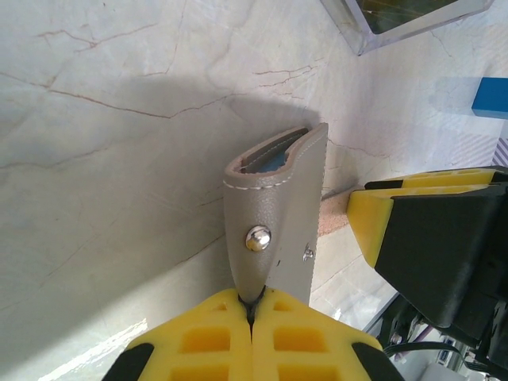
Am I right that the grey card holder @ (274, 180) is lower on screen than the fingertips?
no

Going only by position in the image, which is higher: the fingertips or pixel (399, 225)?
pixel (399, 225)

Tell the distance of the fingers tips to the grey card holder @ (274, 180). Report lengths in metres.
0.041 metres

